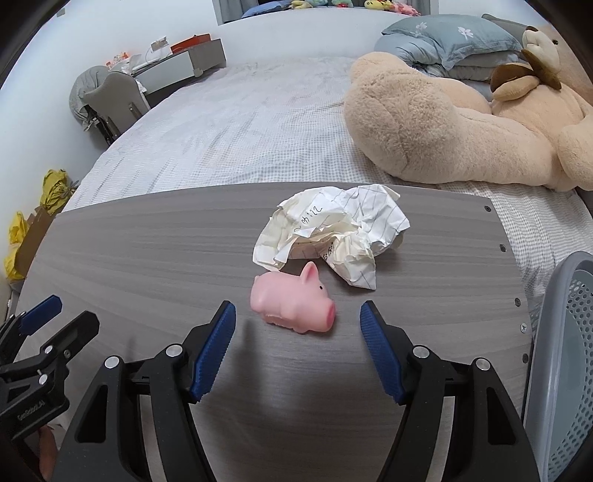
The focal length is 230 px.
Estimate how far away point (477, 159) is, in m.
0.258
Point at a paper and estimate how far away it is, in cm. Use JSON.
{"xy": [347, 228], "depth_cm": 12.6}
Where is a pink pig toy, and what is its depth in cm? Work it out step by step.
Pixel: (293, 301)
Opposite edges: (256, 312), (327, 294)
Apparent size = √((327 − 256)² + (312 − 294)²) = 73 px
True size ≈ 3.8 cm
Depth = focal length × true size / apparent size = 230 × 3.8 / 73 = 12.0 cm
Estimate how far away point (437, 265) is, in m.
0.142
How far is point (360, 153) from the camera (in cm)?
38.2
